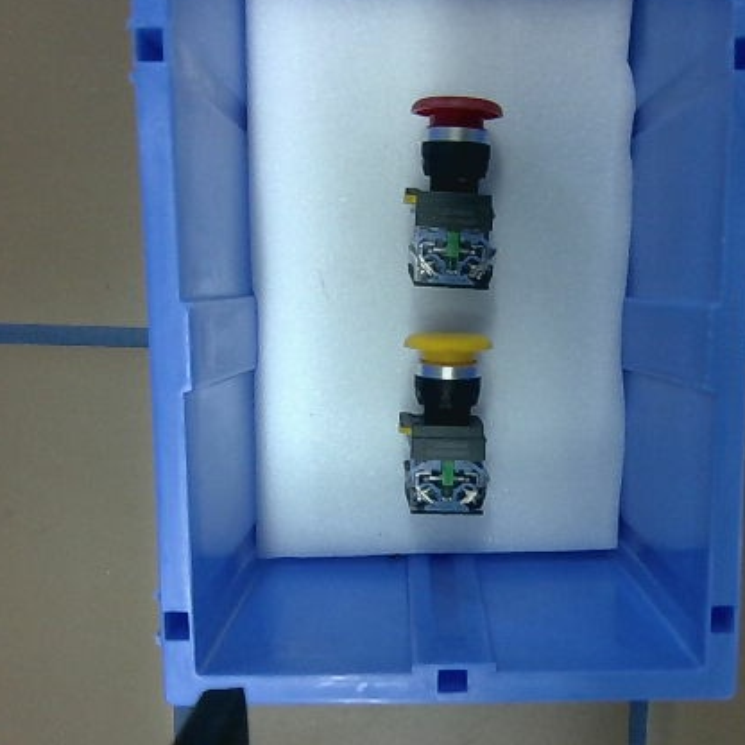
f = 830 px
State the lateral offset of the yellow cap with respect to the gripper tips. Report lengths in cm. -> left by 1.5
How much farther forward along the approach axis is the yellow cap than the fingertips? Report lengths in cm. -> 20.5
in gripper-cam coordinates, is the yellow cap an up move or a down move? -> up
